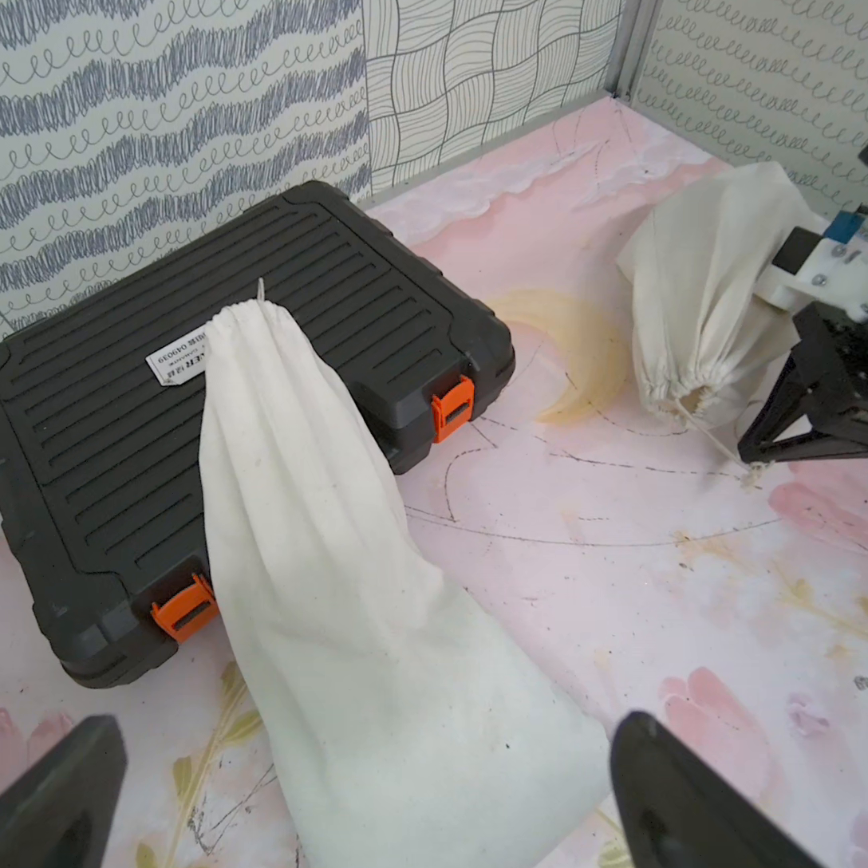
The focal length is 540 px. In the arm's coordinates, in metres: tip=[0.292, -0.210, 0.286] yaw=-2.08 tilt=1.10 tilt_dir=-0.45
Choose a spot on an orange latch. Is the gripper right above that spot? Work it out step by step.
Orange latch: pixel (187, 609)
Spot straight below the gripper: (408, 813)
Error right in the picture ~ -0.133 m
Error up in the picture ~ 0.101 m
Picture right, in the arm's axes = (cos(yaw), sin(yaw)) = (cos(-2.08), sin(-2.08)) = (-0.487, -0.873)
Picture up, in the arm's axes = (-sin(yaw), cos(yaw)) = (0.873, -0.487)
Move = error right * picture right + error up * picture up = -0.133 * (-0.487, -0.873) + 0.101 * (0.873, -0.487) = (0.153, 0.067) m
New position = tip + move = (0.292, -0.210) + (0.153, 0.067) = (0.445, -0.143) m
Length of the move = sqrt(0.153**2 + 0.067**2) = 0.167 m
Lined up (within 0.02 m)? 0.167 >= 0.02, so no
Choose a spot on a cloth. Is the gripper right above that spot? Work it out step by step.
Cloth: pixel (443, 763)
Spot straight below the gripper: (408, 813)
Error right in the picture ~ 0.016 m
Error up in the picture ~ 0.018 m
Picture right, in the arm's axes = (cos(yaw), sin(yaw)) = (cos(-2.08), sin(-2.08)) = (-0.487, -0.873)
Picture up, in the arm's axes = (-sin(yaw), cos(yaw)) = (0.873, -0.487)
Move = error right * picture right + error up * picture up = 0.016 * (-0.487, -0.873) + 0.018 * (0.873, -0.487) = (0.008, -0.023) m
New position = tip + move = (0.292, -0.210) + (0.008, -0.023) = (0.300, -0.233) m
Length of the move = sqrt(0.008**2 + (-0.023)**2) = 0.024 m
Lined up (within 0.02 m)? 0.024 >= 0.02, so no
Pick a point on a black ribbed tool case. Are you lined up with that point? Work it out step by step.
Black ribbed tool case: pixel (86, 437)
Spot straight below the gripper: (408, 813)
Error right in the picture ~ -0.215 m
Error up in the picture ~ 0.207 m
Picture right, in the arm's axes = (cos(yaw), sin(yaw)) = (cos(-2.08), sin(-2.08)) = (-0.487, -0.873)
Picture up, in the arm's axes = (-sin(yaw), cos(yaw)) = (0.873, -0.487)
Move = error right * picture right + error up * picture up = -0.215 * (-0.487, -0.873) + 0.207 * (0.873, -0.487) = (0.285, 0.087) m
New position = tip + move = (0.292, -0.210) + (0.285, 0.087) = (0.577, -0.123) m
Length of the move = sqrt(0.285**2 + 0.087**2) = 0.298 m
Lined up (within 0.02 m)? 0.298 >= 0.02, so no
